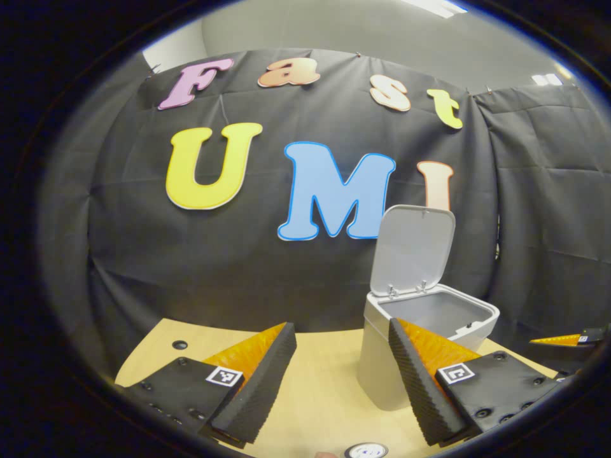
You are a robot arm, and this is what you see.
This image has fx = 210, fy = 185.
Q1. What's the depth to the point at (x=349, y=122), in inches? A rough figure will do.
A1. 24 inches

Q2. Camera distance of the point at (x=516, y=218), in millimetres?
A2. 535 millimetres

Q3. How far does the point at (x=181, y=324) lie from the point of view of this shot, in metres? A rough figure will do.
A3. 0.62 metres

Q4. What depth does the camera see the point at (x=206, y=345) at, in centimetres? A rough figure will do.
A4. 53 centimetres

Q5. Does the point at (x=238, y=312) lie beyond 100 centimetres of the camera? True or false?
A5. false

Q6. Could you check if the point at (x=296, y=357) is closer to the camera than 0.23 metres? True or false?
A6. false

